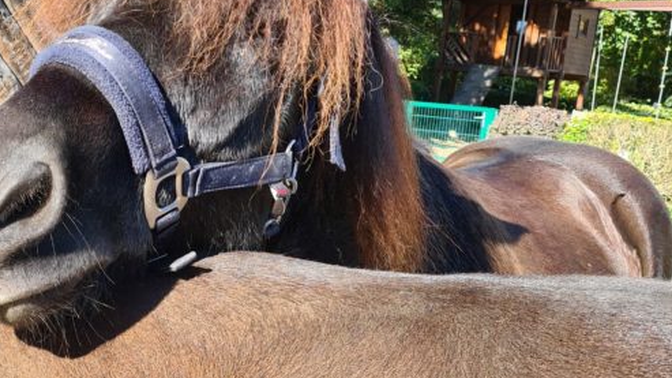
Tell me the distance between point 311,15 and the blue halter at 169,133. No need to be exact. Spell it out.
Eighteen centimetres
How far off is the blue halter from whoever took this picture? No need to be exact. Spell it out.
Eighty-seven centimetres
Q: distance between point 289,83 and point 190,64? No need to be exact. Spell it out.
Nine centimetres
Determine whether point 311,15 is located at a distance greater than 70 centimetres from the camera. Yes or no?
Yes
Let me know the depth of point 289,83. No need to be exact. Spell it out.
Ninety-five centimetres
Distance of point 190,64 from camera < 40 centimetres? Yes or no?
No
So how far away from us is point 44,262 in this picture? No need to be exact. Spell it out.
Seventy-five centimetres
